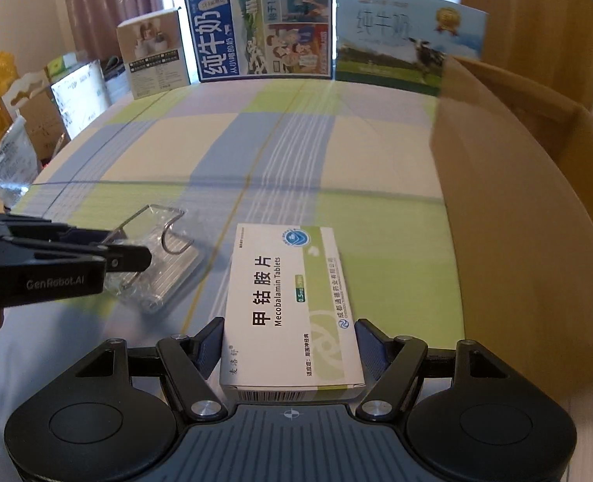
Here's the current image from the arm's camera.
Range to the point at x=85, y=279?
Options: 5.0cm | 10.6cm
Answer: 10.6cm
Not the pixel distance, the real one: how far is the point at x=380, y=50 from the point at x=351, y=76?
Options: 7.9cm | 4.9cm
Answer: 7.9cm
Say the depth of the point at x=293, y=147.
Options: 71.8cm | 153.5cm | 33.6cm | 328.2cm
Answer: 33.6cm
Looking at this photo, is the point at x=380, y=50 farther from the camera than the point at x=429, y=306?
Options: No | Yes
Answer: Yes
